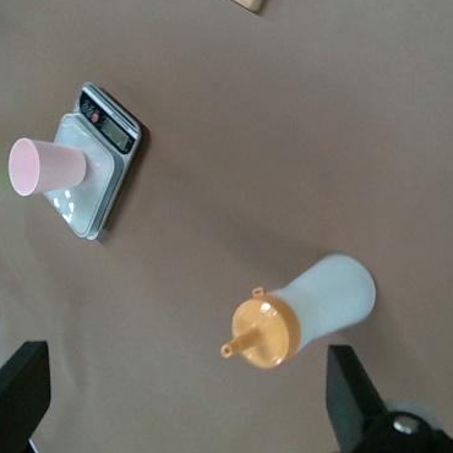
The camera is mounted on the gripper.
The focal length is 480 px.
- Suppose the picture is mirrored top-to-bottom. Is the pink cup then to the right or left of the orange cap near [265, 326]?
A) right B) left
- B
- For the pink cup to be deleted by the crop, which half of the frame should be trimmed off, left or right?
A) left B) right
- A
- Assuming they are the same real size, which would fill more of this camera's frame, the pink cup or the orange cap near [265, 326]?
A) the orange cap B) the pink cup
- A
- If the pink cup were moved to exactly where the orange cap near [265, 326] is, would it look bigger in the photo?
A) yes B) no
- A
- If y increases upward from the bottom of the image, is the y of the orange cap near [265, 326] minus the y of the pink cup positive or negative?
A) positive B) negative
- B
